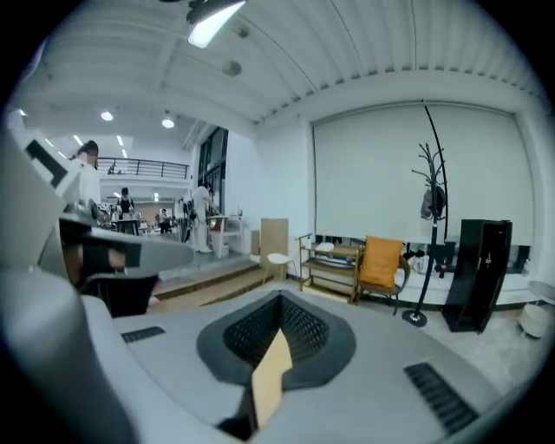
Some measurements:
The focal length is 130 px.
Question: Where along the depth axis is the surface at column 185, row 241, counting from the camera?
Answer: About 216.2 centimetres.

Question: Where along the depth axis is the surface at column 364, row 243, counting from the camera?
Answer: About 152.4 centimetres.

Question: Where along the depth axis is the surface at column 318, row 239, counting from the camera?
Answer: About 200.2 centimetres.

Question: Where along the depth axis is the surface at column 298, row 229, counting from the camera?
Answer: About 193.5 centimetres.

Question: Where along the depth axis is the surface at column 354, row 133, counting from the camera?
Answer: About 147.5 centimetres.

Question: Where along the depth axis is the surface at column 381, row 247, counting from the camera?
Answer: About 116.1 centimetres.

